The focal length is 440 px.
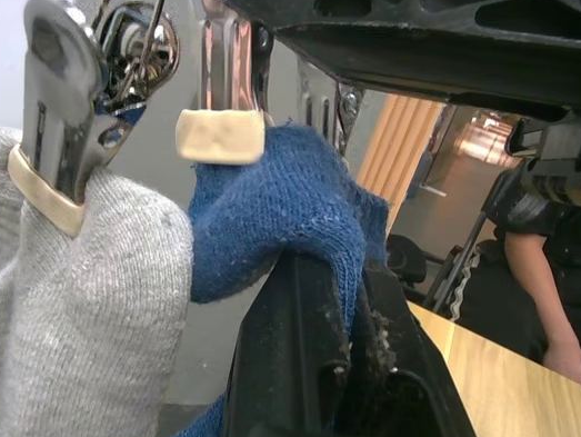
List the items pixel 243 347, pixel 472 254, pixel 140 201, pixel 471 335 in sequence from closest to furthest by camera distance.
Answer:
pixel 243 347 → pixel 140 201 → pixel 471 335 → pixel 472 254

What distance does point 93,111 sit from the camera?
92 millimetres

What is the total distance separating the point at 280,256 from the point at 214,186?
0.023 m

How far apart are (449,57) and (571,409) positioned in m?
0.459

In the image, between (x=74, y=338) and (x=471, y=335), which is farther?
(x=471, y=335)

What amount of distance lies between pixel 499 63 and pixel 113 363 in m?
0.088

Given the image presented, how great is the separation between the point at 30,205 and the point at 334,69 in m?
0.073

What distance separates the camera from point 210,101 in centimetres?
9.6

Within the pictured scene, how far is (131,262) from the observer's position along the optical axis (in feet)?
0.267

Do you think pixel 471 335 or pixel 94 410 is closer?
pixel 94 410

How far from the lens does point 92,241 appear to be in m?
0.089

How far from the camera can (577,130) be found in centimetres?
7.9

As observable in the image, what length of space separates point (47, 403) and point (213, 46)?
82 millimetres

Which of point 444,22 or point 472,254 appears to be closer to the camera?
point 444,22

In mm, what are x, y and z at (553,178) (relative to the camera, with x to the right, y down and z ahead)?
(54, -8, 89)

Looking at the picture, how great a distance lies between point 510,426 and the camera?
368 millimetres

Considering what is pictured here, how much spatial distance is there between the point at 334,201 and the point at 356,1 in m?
0.034

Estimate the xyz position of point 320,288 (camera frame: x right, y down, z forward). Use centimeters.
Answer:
(0.5, 1.1, 6.9)

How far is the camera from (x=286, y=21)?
81 mm

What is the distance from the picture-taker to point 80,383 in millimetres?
87

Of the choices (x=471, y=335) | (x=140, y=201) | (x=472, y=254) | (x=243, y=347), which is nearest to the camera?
(x=243, y=347)

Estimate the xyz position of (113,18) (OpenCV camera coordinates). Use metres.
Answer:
(-0.033, -0.038, 0.082)

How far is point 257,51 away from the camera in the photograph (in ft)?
0.301
